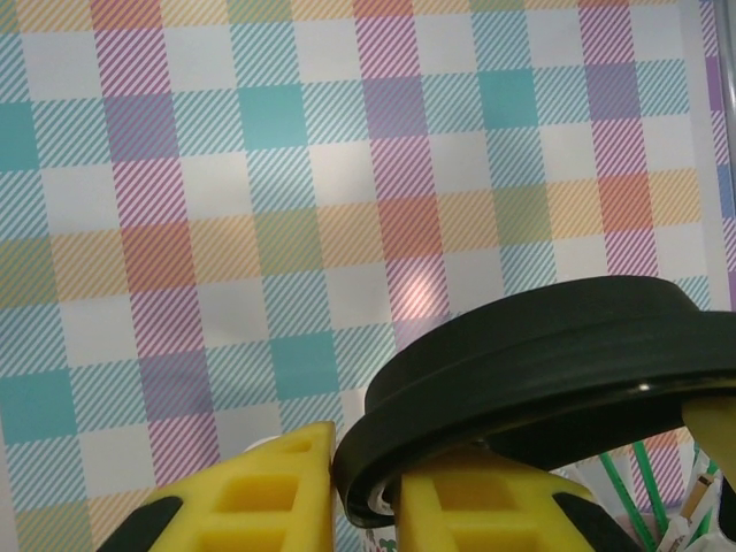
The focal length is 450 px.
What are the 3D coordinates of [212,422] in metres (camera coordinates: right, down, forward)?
(-0.205, 0.199, 0.617)

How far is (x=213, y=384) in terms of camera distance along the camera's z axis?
618 millimetres

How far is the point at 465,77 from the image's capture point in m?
0.670

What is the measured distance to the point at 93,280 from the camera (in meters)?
0.597

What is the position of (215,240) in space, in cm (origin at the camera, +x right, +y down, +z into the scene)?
(-20.0, -5.0, 61.9)

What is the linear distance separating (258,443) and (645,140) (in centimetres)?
75.2

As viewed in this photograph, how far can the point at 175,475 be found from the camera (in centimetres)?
60.9

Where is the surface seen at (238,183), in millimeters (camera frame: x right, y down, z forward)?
(-170, -130, 623)

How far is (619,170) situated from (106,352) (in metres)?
0.802

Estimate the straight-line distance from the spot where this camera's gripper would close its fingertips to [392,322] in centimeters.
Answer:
56.3

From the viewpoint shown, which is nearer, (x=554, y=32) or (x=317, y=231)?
(x=317, y=231)

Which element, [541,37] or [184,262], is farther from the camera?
[541,37]

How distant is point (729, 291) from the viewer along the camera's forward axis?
736 mm

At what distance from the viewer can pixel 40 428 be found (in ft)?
1.924

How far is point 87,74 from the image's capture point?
0.597m

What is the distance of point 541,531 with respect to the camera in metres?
0.056

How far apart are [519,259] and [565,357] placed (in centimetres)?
65.5

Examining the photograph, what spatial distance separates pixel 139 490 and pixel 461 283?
20.87 inches

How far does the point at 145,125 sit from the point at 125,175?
2.84 inches

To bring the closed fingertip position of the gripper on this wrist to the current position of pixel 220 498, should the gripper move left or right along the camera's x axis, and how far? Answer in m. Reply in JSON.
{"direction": "left", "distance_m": 0.022}

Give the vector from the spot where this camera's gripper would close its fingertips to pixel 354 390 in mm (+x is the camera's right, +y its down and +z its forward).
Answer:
(-10, 126, 552)

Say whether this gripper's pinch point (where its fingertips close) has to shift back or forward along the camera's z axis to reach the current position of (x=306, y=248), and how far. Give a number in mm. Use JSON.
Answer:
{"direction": "forward", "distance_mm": 544}

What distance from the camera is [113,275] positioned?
60.0 centimetres

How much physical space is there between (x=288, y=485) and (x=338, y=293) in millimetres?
573

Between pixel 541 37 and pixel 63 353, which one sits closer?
pixel 63 353
